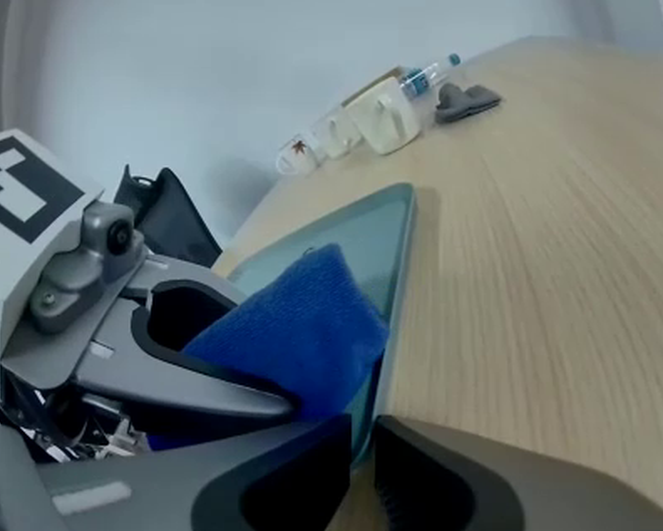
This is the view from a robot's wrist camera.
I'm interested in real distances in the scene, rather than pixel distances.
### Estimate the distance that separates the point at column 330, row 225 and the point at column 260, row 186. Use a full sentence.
The distance of the point at column 330, row 225 from the point at column 260, row 186 is about 101.0 cm.

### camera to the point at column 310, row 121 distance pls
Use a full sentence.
The distance between the lens and the point at column 310, row 121 is 91.7 cm.

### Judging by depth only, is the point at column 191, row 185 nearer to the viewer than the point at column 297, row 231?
No.

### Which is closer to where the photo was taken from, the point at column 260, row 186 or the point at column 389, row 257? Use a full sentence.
When the point at column 260, row 186 and the point at column 389, row 257 are compared by distance to the camera, the closer is the point at column 389, row 257.

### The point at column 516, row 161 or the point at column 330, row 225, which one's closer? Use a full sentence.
Of the point at column 330, row 225 and the point at column 516, row 161, the camera is closer to the point at column 516, row 161.

